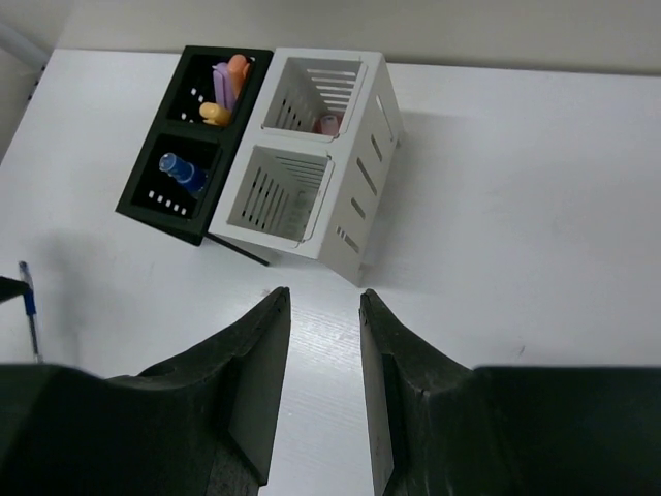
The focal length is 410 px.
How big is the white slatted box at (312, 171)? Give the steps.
Actual span ≈ 18.6 cm
Edges: (285, 251), (355, 51)
Span in pixels = √((355 - 285)² + (251 - 51)²) = 212 px
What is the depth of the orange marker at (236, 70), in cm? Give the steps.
Actual span ≈ 3.0 cm
Edges: (232, 87), (240, 55)
Span in pixels = √((240 - 232)² + (87 - 55)²) = 33 px
Depth = focal length × actual span / span in pixels = 410 × 3.0 / 33 = 37.3 cm
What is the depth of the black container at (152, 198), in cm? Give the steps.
Actual span ≈ 19.1 cm
Edges: (158, 229), (230, 47)
Span in pixels = √((230 - 158)² + (229 - 47)²) = 196 px
Depth = focal length × actual span / span in pixels = 410 × 19.1 / 196 = 40.0 cm
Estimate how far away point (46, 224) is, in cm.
59.1
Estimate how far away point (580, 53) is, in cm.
40.3
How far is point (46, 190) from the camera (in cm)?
61.0
